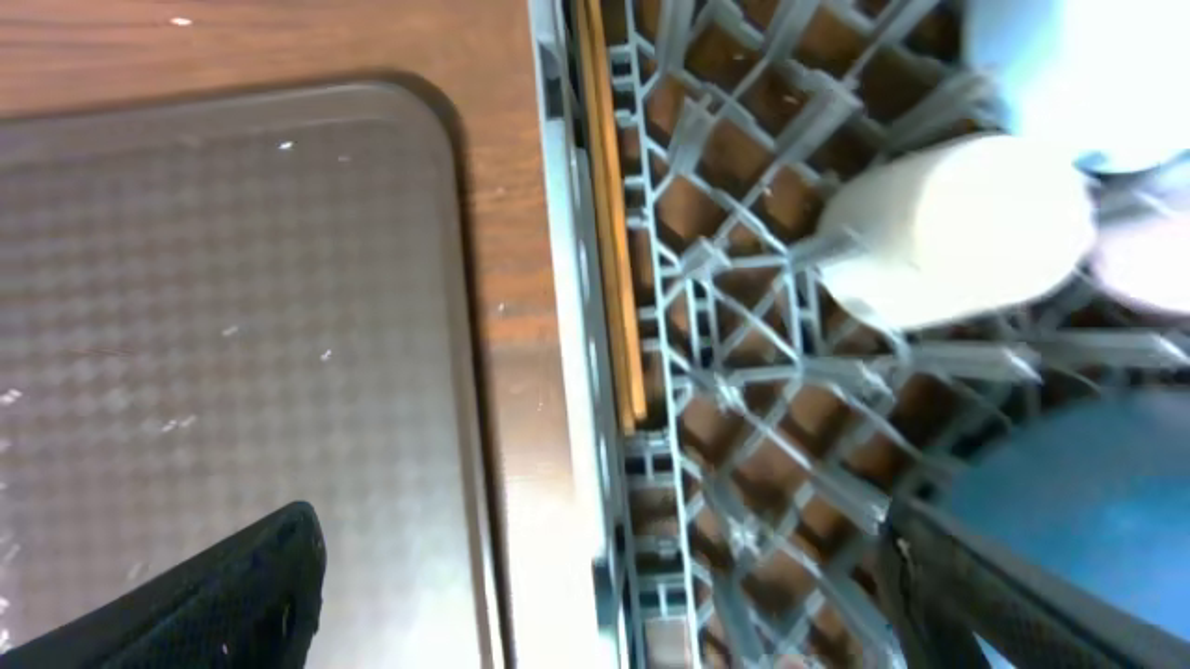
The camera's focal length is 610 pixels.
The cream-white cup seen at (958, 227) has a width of 6.4cm.
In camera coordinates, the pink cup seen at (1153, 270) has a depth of 25.6cm.
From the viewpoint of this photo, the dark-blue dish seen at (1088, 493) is 21.1cm away.
